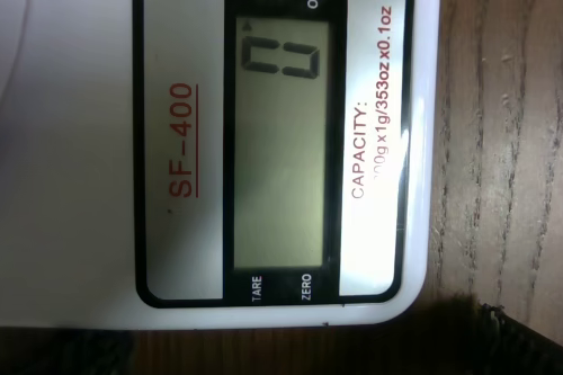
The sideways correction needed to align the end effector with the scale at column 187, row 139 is 0.022 meters left.
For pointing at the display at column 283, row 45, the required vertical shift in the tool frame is up.
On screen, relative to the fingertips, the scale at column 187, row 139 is higher.
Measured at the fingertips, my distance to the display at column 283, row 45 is 0.069 meters.
